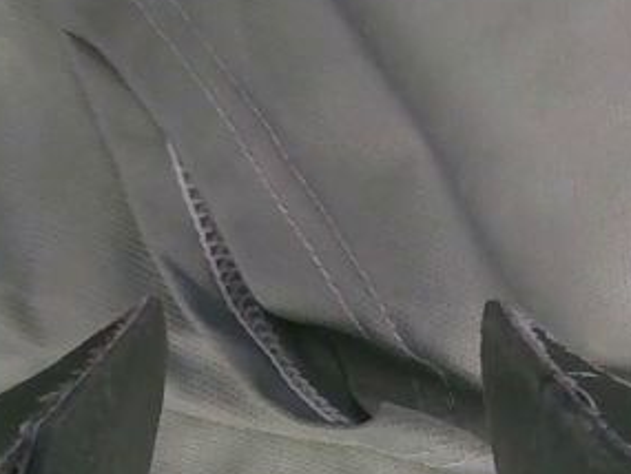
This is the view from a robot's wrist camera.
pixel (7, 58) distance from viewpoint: 174 mm
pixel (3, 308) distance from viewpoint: 175 mm
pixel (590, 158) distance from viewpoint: 182 mm
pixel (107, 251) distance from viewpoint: 183 mm
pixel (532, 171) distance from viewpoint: 183 mm
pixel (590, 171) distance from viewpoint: 183 mm
